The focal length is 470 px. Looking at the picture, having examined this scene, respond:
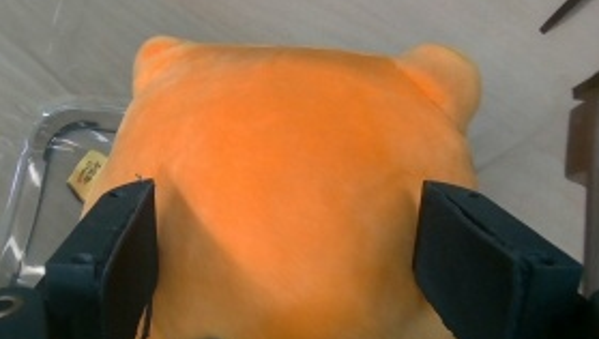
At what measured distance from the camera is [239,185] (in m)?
0.096

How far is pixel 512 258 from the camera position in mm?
71

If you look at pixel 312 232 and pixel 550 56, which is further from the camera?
pixel 550 56

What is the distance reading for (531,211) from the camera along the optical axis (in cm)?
21.6

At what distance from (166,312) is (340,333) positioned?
0.117ft

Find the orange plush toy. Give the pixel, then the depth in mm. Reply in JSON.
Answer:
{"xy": [297, 192], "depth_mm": 97}

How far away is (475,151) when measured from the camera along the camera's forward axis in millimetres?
224

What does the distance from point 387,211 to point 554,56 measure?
0.176 metres

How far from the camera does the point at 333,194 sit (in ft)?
0.325

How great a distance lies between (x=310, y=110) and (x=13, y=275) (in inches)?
7.47

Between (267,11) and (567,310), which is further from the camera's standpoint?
(267,11)

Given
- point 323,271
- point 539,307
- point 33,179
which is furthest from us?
point 33,179

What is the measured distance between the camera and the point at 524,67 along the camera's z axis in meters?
0.232

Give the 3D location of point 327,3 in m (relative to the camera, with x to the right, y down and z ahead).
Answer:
(0.013, -0.085, 0.243)

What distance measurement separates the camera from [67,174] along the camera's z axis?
22.6 centimetres

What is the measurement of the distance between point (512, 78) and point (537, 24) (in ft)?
0.101

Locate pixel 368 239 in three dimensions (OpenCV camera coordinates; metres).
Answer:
(0.014, 0.015, 0.099)

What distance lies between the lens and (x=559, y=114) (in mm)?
226
